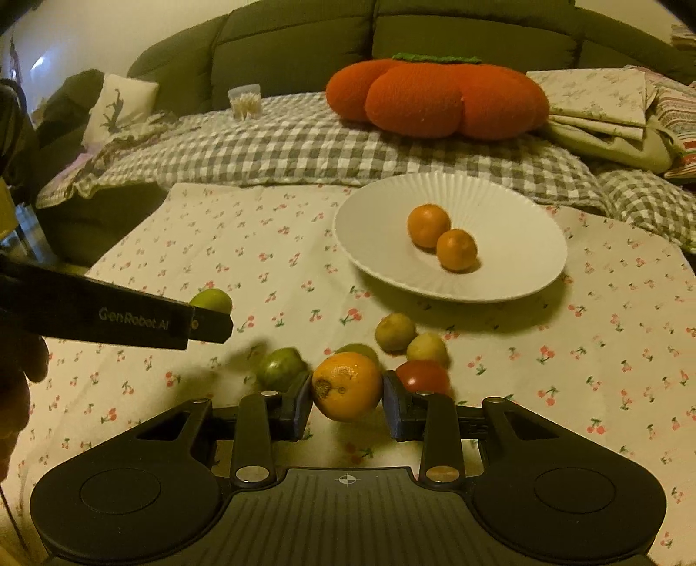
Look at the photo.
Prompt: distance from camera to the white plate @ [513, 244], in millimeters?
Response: Around 281 mm.

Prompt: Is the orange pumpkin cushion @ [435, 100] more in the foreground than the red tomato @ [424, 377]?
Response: No

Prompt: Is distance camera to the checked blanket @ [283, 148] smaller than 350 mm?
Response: No

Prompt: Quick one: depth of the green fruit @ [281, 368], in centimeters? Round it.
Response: Estimated at 20 cm.

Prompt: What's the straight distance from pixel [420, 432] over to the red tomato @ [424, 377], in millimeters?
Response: They're about 85 mm apart.

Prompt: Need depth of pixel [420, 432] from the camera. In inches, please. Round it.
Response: The depth is 4 in.

